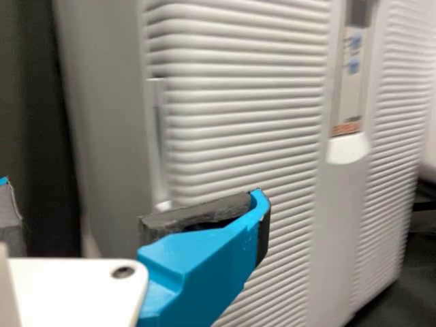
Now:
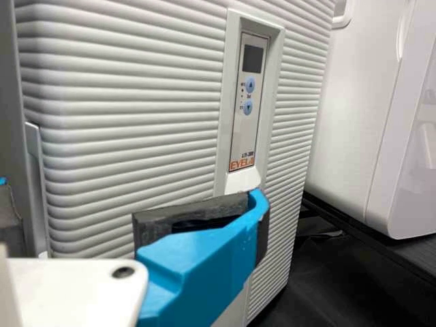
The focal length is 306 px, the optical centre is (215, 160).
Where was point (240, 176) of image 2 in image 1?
[344, 142]
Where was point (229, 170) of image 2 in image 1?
[333, 135]
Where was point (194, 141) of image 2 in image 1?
[297, 99]
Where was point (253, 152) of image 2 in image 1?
[359, 117]
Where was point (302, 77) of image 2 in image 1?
[412, 35]
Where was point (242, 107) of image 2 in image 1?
[345, 66]
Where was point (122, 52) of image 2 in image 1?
[231, 3]
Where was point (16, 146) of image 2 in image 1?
[137, 106]
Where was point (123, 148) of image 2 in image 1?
[231, 101]
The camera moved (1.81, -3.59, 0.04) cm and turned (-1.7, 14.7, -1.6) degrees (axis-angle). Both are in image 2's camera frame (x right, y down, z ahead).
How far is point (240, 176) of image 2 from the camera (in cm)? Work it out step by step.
Same point in image 1: (344, 142)
Lens distortion: small
Without the rotation = (344, 142) rotated by (1.7, -14.7, 1.6) degrees = (260, 137)
Shift in y = 137 - 176 = -39 px
Pixels from centre = 137 - 160 = -23 px
Depth = (focal length · move down - pixels from centre · move ahead) / shift = (306 · (-3.59) - (-23) · 0.04) / (-39) = (-1098.54 - (-0.92)) / (-39) = -1097.62 / (-39) = 28.1 cm
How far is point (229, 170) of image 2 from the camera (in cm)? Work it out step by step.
Same point in image 1: (333, 135)
Lens distortion: small
Without the rotation = (333, 135) rotated by (1.7, -14.7, 1.6) degrees = (250, 130)
Shift in y = 130 - 170 = -40 px
Pixels from centre = 130 - 160 = -30 px
Depth = (focal length · move down - pixels from centre · move ahead) / shift = (306 · (-3.59) - (-30) · 0.04) / (-40) = (-1098.54 - (-1.2)) / (-40) = -1097.34 / (-40) = 27.4 cm
